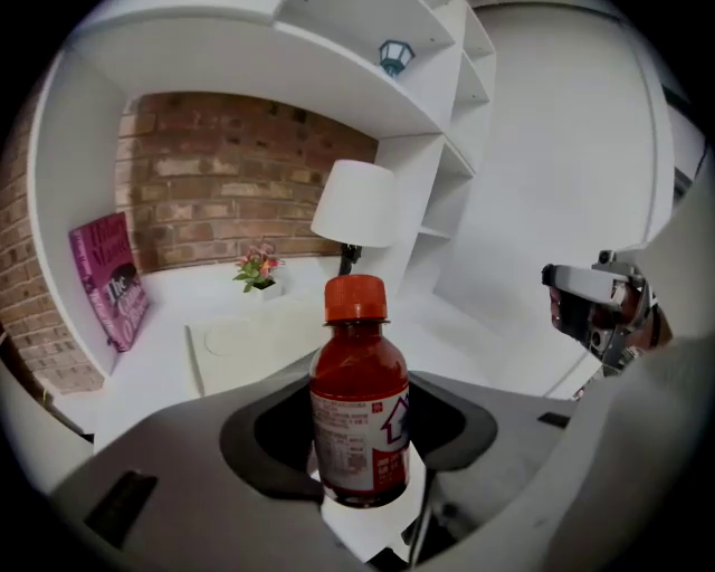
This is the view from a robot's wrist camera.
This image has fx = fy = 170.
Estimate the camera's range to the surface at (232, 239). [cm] 42.6 centimetres.
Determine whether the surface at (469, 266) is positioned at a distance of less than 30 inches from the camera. yes
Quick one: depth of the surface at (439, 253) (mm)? About 628 millimetres from the camera.
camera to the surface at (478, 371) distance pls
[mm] It's about 331 millimetres away.
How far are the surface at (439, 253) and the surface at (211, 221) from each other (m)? Close to 0.778 metres.
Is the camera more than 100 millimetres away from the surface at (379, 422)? no
